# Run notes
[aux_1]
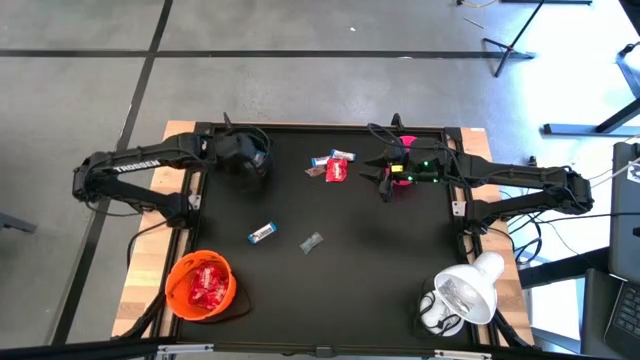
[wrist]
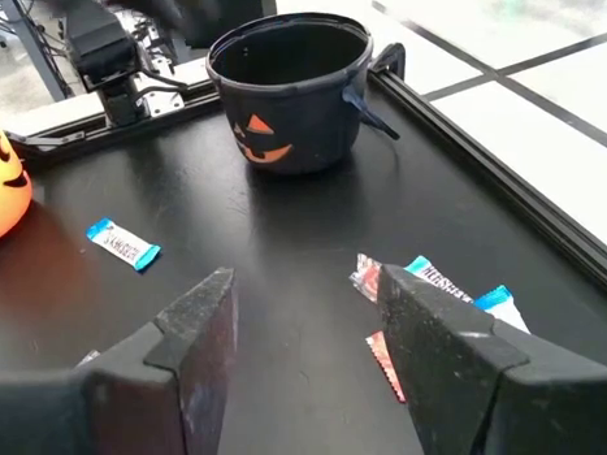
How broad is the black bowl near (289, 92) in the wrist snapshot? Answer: About 6 in
